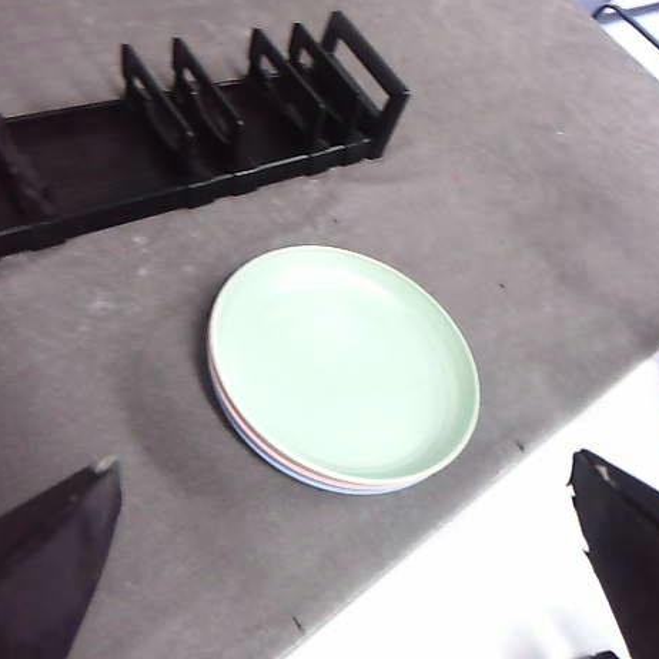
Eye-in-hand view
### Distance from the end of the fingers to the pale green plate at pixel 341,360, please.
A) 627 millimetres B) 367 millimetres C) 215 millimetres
B) 367 millimetres

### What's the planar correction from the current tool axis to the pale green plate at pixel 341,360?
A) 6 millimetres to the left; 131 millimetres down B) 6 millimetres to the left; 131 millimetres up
A) 6 millimetres to the left; 131 millimetres down

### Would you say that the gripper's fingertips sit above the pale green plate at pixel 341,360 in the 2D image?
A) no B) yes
A) no

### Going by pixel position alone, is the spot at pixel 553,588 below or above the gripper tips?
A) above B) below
B) below

